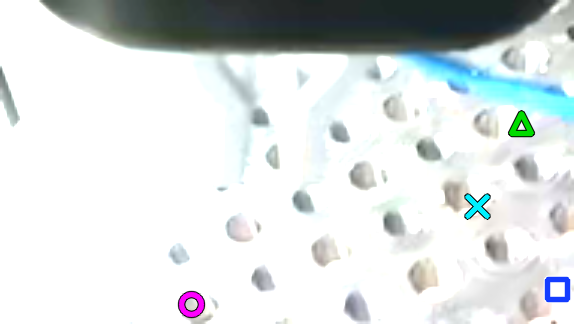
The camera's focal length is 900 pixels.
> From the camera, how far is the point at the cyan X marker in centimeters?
about 18.1 centimeters
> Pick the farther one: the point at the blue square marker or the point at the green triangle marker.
the point at the green triangle marker
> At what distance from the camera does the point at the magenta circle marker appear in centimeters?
about 17.8 centimeters
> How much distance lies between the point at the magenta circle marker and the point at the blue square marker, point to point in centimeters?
about 6.7 centimeters
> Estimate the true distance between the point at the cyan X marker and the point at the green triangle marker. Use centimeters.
about 2.2 centimeters
